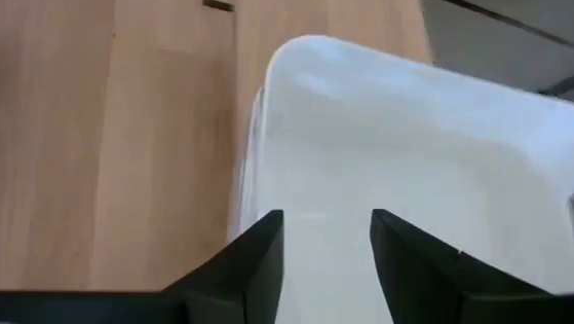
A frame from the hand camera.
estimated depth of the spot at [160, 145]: 331 millimetres
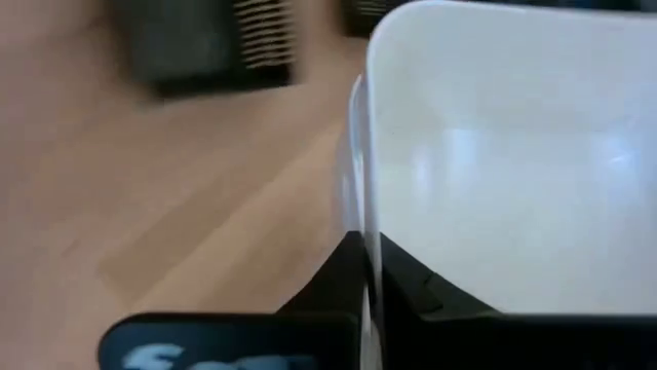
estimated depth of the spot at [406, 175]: 181 millimetres
